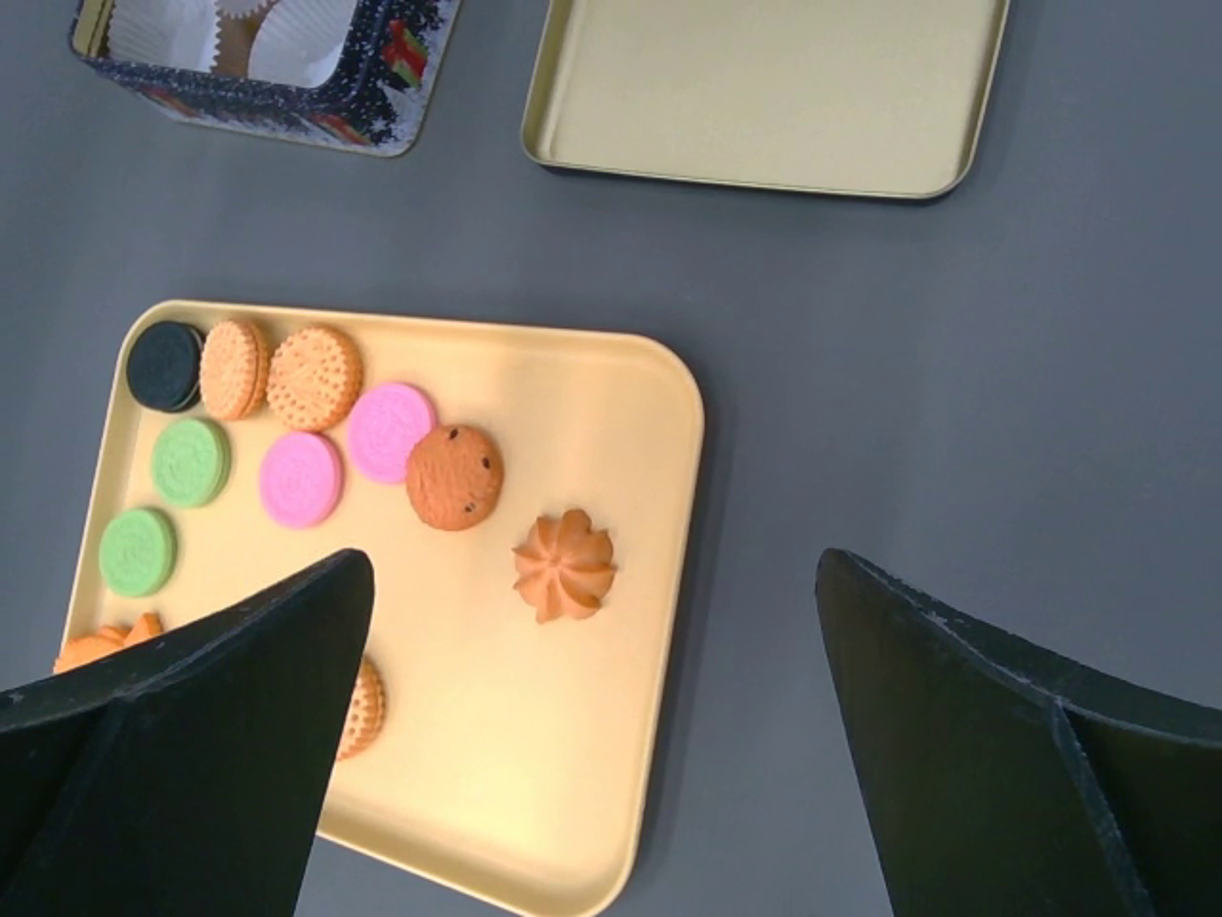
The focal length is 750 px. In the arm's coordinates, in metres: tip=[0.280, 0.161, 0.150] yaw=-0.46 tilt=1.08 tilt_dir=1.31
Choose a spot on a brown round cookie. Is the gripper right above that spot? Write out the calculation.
Brown round cookie: pixel (455, 469)
Spot straight below the gripper: (724, 578)
Offset right in the picture ≈ -0.106 m
Offset up in the picture ≈ 0.043 m
Picture right, in the arm's axes = (cos(yaw), sin(yaw)) = (cos(-0.46), sin(-0.46)) = (0.896, -0.444)
Picture up, in the arm's axes = (-sin(yaw), cos(yaw)) = (0.444, 0.896)
Move = offset right × picture right + offset up × picture up = -0.106 × (0.896, -0.444) + 0.043 × (0.444, 0.896) = (-0.076, 0.086) m
Goal = tip + move = (0.280, 0.161) + (-0.076, 0.086) = (0.204, 0.247) m
Distance to move = √((-0.076)² + 0.086²) = 0.115 m
Lined up (within 0.02 m)? 0.115 ≥ 0.02, so no
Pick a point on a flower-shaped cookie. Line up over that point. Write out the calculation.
Flower-shaped cookie: pixel (566, 572)
Spot straight below the gripper: (724, 578)
Offset right in the picture ≈ -0.059 m
Offset up in the picture ≈ 0.002 m
Picture right, in the arm's axes = (cos(yaw), sin(yaw)) = (cos(-0.46), sin(-0.46)) = (0.896, -0.444)
Picture up, in the arm's axes = (-sin(yaw), cos(yaw)) = (0.444, 0.896)
Move = offset right × picture right + offset up × picture up = -0.059 × (0.896, -0.444) + 0.002 × (0.444, 0.896) = (-0.052, 0.028) m
Goal = tip + move = (0.280, 0.161) + (-0.052, 0.028) = (0.228, 0.189) m
Distance to move = √((-0.052)² + 0.028²) = 0.059 m
Already lined up (within 0.02 m)? 0.059 ≥ 0.02, so no
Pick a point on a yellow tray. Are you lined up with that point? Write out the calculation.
Yellow tray: pixel (499, 788)
Spot straight below the gripper: (724, 578)
Offset right in the picture ≈ -0.092 m
Offset up in the picture ≈ -0.083 m
Picture right, in the arm's axes = (cos(yaw), sin(yaw)) = (cos(-0.46), sin(-0.46)) = (0.896, -0.444)
Picture up, in the arm's axes = (-sin(yaw), cos(yaw)) = (0.444, 0.896)
Move = offset right × picture right + offset up × picture up = -0.092 × (0.896, -0.444) + (-0.083) × (0.444, 0.896) = (-0.119, -0.034) m
Goal = tip + move = (0.280, 0.161) + (-0.119, -0.034) = (0.161, 0.127) m
Distance to move = √((-0.119)² + (-0.034)²) = 0.124 m
Lined up (within 0.02 m)? 0.124 ≥ 0.02, so no
